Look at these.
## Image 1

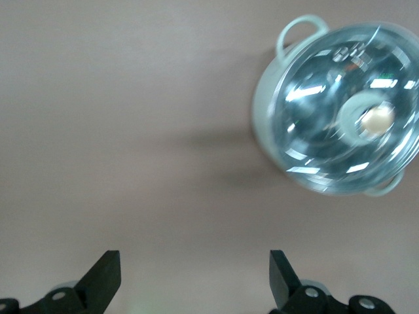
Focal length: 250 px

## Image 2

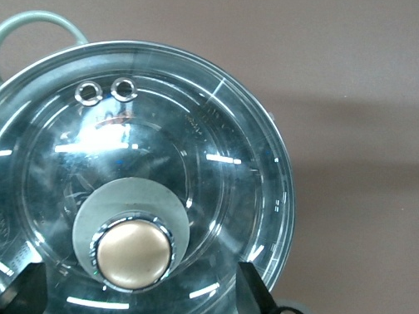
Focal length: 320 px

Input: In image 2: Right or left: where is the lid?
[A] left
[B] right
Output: A
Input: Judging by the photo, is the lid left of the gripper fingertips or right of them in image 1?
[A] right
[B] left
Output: A
